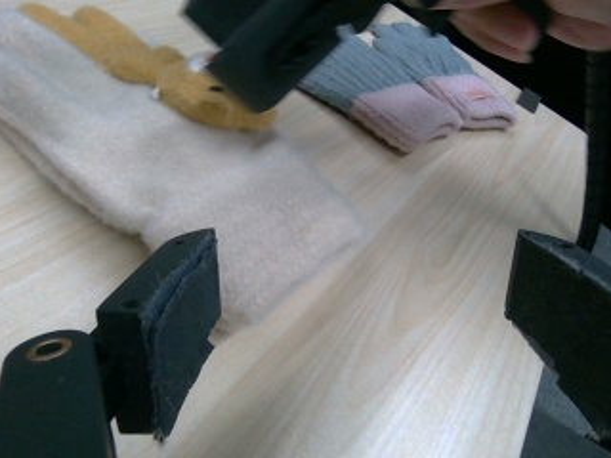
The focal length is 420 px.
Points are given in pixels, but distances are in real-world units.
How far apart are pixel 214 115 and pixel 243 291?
71 mm

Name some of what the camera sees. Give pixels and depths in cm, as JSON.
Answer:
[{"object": "cream glove", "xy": [161, 182], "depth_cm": 15.9}]

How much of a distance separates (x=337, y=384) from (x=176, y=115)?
12.5 cm

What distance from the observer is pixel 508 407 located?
17.7cm

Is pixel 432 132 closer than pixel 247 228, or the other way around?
pixel 247 228

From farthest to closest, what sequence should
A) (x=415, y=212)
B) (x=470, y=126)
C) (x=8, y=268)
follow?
(x=470, y=126)
(x=415, y=212)
(x=8, y=268)

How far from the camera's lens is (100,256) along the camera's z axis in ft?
0.543

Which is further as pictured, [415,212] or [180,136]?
[415,212]

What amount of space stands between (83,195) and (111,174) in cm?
1.4

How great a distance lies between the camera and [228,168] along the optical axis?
167 mm

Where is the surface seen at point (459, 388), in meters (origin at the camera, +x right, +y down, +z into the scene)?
(0.067, 0.069, 0.175)

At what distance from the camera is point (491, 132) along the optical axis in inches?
13.20

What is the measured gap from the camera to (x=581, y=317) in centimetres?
7.6

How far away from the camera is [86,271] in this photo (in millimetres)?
160

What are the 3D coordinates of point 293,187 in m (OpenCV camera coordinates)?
(-0.005, -0.017, 0.176)

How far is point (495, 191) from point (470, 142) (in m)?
0.054

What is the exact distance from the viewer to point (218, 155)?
0.168 metres

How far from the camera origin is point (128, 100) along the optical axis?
17.5 centimetres
